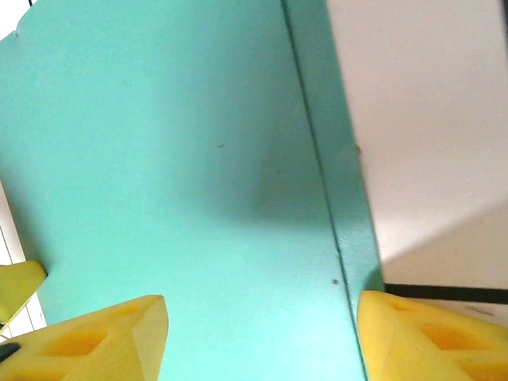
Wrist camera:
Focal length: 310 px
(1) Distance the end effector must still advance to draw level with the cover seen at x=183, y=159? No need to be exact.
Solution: 2 inches or so.
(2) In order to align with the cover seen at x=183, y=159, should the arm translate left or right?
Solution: Easy: left.
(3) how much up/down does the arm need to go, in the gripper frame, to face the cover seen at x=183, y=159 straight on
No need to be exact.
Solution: Roughly 1 inch up.
